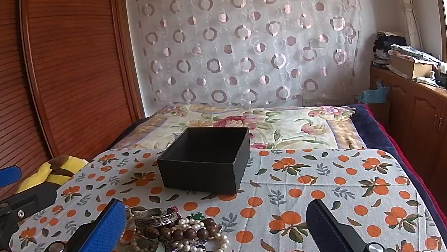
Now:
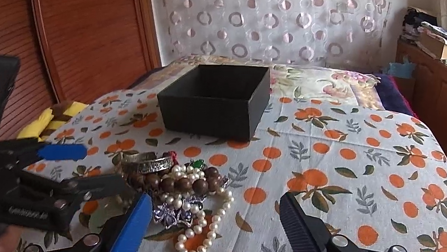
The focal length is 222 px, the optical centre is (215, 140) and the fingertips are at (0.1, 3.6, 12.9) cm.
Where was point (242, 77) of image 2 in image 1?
[225, 139]
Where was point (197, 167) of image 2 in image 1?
[197, 219]
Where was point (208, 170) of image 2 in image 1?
[206, 220]
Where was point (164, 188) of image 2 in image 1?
[175, 237]
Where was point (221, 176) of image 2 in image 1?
[216, 224]
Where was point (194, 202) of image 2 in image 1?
[198, 246]
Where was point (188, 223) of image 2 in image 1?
out of view
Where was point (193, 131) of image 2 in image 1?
[189, 188]
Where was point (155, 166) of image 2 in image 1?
[164, 220]
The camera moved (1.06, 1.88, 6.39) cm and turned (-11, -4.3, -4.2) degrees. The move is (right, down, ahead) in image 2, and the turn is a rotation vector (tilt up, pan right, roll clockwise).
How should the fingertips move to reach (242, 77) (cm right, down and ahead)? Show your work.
Same point in image 1: (225, 139)
Lens distortion: small
Corrected for the turn = (225, 139) rotated by (11, 4.3, 4.2) degrees = (244, 97)
Disparity in y = 97 − 77 = 20 px
Pixels from centre = 97 − 140 = -43 px
Depth = (focal length × move down − pixels from centre × move ahead) / disparity = (222 × 1.88 − (-43) × 6.39) / 20 = (417.36 − (-274.77)) / 20 = 692.13 / 20 = 34.6 cm
Right of the camera ≈ 4.3 cm
Down from the camera ≈ -10.0 cm
From the fingertips = (right, down, depth) − fingertips = (4.3, -10.0, 34.6) − (0.1, 3.6, 12.9) = (4.2, -13.6, 21.7) cm
Would the fingertips close on that exact spot? no
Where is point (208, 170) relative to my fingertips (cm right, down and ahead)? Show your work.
Same point in image 1: (206, 220)
Lens distortion: too large to triangulate
Depth ≈ 21.2 cm
Right of the camera = (x − centre x) × depth / focal length = (208 − 215) × 21.2 / 222 = -0.7 cm
Down from the camera = (y − centre y) × depth / focal length = (170 − 140) × 21.2 / 222 = 2.9 cm
From the fingertips = (right, down, depth) − fingertips = (-0.7, 2.9, 21.2) − (0.1, 3.6, 12.9) = (-0.8, -0.7, 8.3) cm
Would the fingertips close on that exact spot? no
